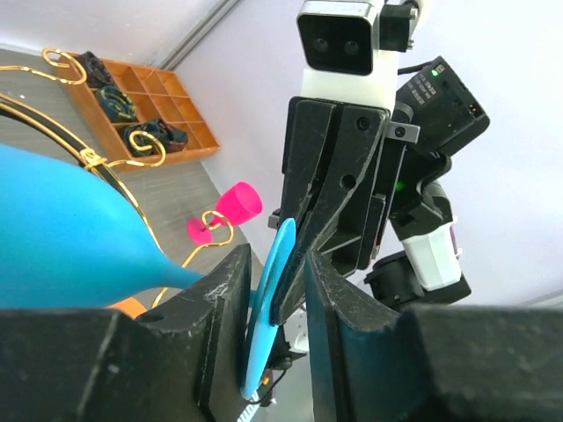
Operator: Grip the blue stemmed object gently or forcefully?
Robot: Gently
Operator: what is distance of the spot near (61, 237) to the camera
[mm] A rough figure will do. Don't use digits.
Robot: one hundred forty millimetres
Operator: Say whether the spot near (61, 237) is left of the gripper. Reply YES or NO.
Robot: YES
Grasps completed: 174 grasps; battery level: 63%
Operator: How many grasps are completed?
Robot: 174 grasps have been completed.
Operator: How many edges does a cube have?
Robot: Twelve edges
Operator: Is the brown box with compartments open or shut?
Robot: The brown box is open.
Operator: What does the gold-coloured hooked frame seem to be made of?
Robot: It seems to be made of metal wire.
